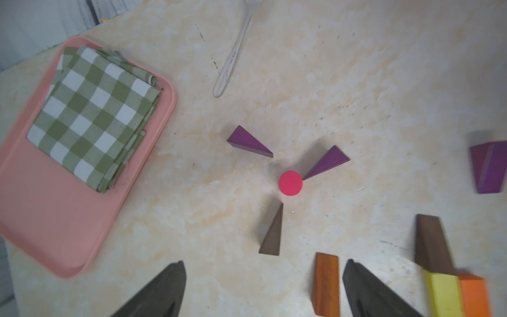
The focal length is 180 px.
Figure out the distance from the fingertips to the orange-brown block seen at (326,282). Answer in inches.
Close to 6.6 in.
